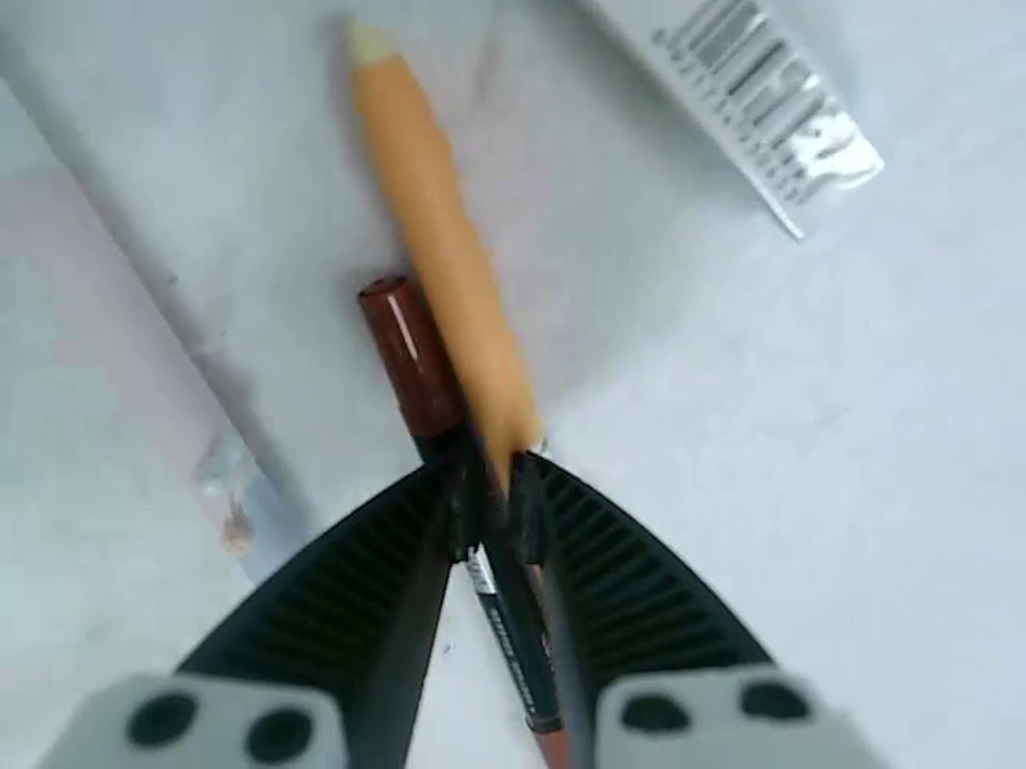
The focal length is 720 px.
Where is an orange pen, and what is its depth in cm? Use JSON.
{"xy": [440, 226], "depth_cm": 12.0}
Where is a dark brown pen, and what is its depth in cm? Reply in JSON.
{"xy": [411, 354], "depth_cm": 12.7}
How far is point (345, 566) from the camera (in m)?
0.101
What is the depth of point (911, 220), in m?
0.128
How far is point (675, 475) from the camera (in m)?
0.156
